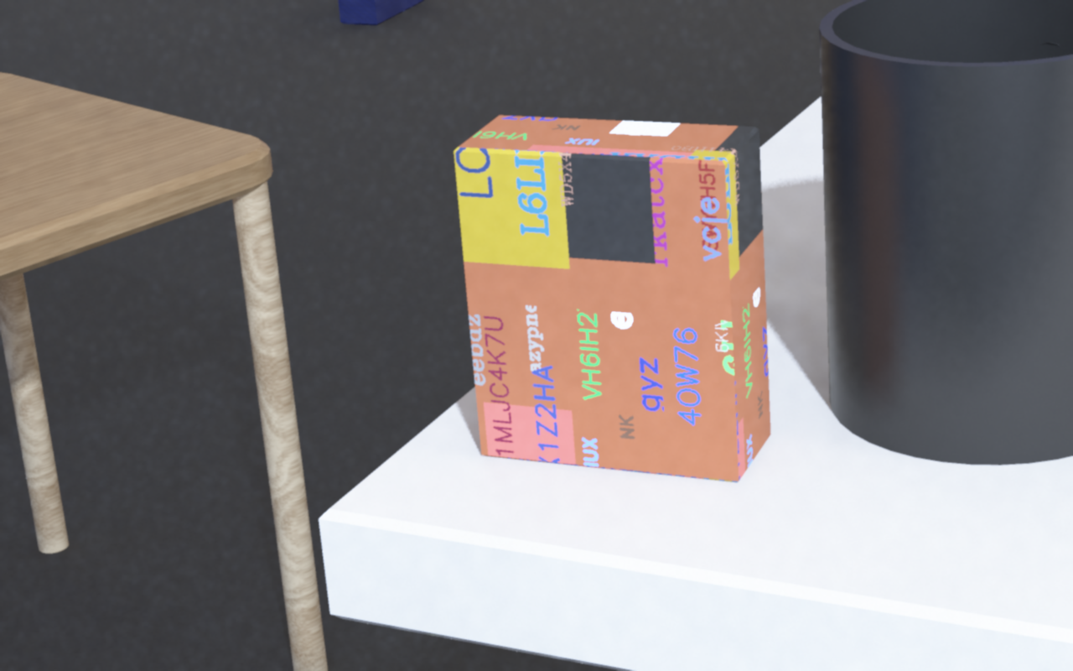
Query: What's the depth to the box at [617, 293] in cm? Answer in a sentence.
Result: The camera sees the box at [617, 293] at a depth of 53.9 cm.
Query: Need the closer of the point at [475, 80] and the point at [943, 33] to the camera. Answer in a sentence.
Result: Between the point at [475, 80] and the point at [943, 33], the one closer to the camera is the point at [943, 33].
Query: From the camera, how far is the point at [287, 195] in cm? Answer in a sentence.
Result: In camera coordinates, the point at [287, 195] has a depth of 310.2 cm.
Query: Do you think the point at [433, 297] or the point at [351, 586] is closer to the camera? Answer in a sentence.
Result: Looking at the point at [433, 297] and the point at [351, 586], the camera sits closer to the point at [351, 586].
Query: What distance is the point at [944, 313] from the camera at in cm? Answer in a sentence.
Result: The point at [944, 313] lies at roughly 53.4 cm from the camera.
Query: What's the range from the camera to the point at [525, 260] in cm? Answer in a sentence.
Result: From the look of it, the point at [525, 260] is 54.4 cm from the camera.
